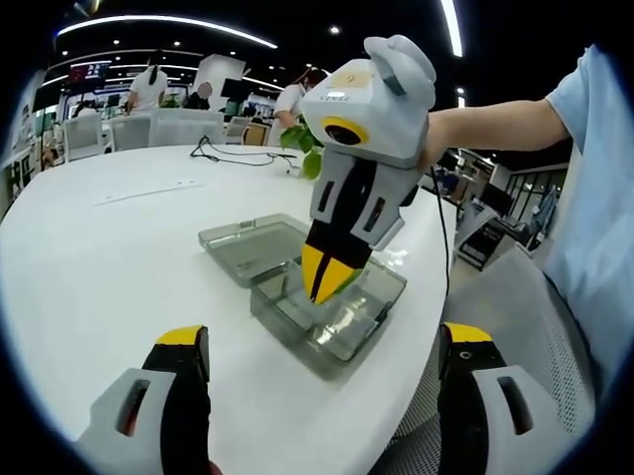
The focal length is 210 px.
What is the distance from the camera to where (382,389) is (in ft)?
0.531

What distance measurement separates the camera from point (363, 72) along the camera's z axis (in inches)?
3.42

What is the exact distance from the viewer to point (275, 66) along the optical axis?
4200mm

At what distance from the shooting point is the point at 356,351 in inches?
5.94

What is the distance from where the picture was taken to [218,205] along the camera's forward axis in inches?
15.64

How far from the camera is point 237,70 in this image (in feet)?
13.054

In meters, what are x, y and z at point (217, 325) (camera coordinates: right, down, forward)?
(-0.100, 0.088, 0.182)

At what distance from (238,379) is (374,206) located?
180mm

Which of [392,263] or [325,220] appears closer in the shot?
[325,220]

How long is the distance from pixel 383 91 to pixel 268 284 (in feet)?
0.654

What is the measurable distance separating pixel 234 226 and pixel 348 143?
0.225 meters

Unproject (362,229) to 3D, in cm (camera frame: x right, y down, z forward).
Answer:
(3.3, -0.5, 15.1)

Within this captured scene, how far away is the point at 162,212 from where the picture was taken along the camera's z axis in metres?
0.314

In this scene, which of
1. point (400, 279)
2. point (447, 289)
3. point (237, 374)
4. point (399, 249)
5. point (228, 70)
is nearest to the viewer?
point (237, 374)

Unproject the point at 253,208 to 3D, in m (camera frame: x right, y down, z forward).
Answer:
(-0.134, -0.060, 0.429)

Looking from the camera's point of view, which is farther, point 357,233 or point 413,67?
point 357,233

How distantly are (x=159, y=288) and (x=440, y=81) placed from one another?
5024 millimetres

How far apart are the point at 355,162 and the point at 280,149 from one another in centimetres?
121.2

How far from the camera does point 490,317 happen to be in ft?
0.686

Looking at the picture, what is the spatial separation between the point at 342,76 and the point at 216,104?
18.289 feet

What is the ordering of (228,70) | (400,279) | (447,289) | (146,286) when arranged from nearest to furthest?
1. (146,286)
2. (400,279)
3. (447,289)
4. (228,70)

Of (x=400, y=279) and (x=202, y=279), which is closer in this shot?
(x=202, y=279)

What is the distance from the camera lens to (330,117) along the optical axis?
0.328 ft
